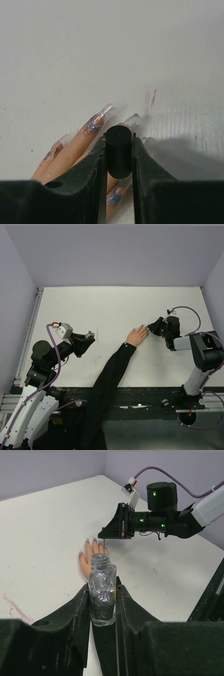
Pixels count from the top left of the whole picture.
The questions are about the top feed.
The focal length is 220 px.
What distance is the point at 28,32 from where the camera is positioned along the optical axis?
29.8 cm

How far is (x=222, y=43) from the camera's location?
0.14 metres

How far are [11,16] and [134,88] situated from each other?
0.25 m

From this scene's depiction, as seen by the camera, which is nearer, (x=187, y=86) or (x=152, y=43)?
(x=187, y=86)

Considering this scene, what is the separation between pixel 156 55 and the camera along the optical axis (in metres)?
0.17

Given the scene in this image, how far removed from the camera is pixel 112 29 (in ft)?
0.68

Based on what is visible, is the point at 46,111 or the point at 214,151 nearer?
the point at 214,151

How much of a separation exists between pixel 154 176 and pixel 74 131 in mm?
145

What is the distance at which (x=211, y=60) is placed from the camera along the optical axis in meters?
0.15

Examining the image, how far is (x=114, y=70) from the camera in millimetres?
198

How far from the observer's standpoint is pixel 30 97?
0.27 m

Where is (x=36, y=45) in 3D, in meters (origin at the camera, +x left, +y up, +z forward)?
(0.093, 0.082, 0.282)

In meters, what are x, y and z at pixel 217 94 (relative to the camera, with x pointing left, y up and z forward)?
(-0.070, 0.012, 0.141)

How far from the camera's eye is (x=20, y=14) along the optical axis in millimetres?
318

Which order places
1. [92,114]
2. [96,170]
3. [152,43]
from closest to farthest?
[96,170] → [152,43] → [92,114]

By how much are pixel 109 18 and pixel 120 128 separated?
5.28 inches

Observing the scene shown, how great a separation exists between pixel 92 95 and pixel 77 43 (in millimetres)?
63
